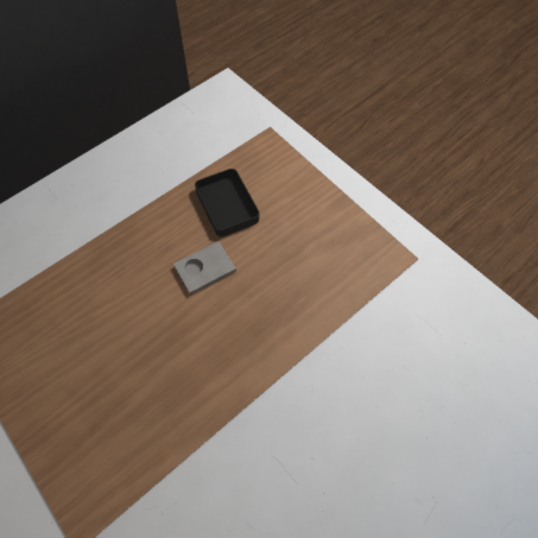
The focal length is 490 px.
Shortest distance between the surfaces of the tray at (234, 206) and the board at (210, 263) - 1.4 centimeters
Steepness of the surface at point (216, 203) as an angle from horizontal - 0 deg
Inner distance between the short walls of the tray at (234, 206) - 10.6 centimeters
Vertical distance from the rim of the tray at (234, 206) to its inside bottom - 2.0 centimeters
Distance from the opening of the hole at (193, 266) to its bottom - 1.0 centimeters
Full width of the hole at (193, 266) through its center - 2.9 centimeters
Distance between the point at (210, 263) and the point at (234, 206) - 11.9 centimeters
